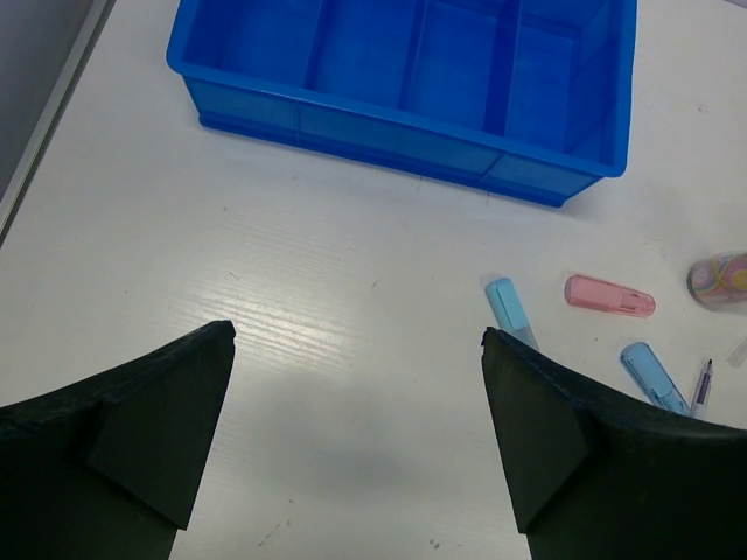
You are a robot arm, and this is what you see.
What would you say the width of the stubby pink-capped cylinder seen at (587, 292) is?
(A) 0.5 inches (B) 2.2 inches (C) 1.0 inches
C
